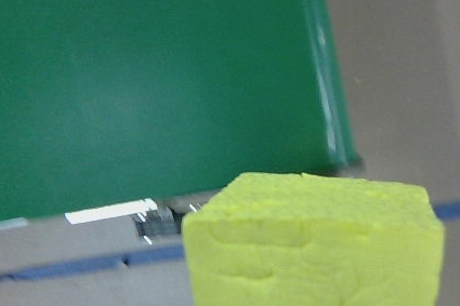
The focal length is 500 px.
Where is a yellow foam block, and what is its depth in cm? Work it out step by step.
Position in the image: (316, 269)
Edges: (192, 283), (437, 283)
Apparent span = 437 - 192 = 245 px
Actual span ~ 5.9 cm
Distance = focal length * actual span / apparent span = 500 * 5.9 / 245 = 12.0 cm
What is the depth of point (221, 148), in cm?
20.5
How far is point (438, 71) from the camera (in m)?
0.255
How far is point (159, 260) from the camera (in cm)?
30.8
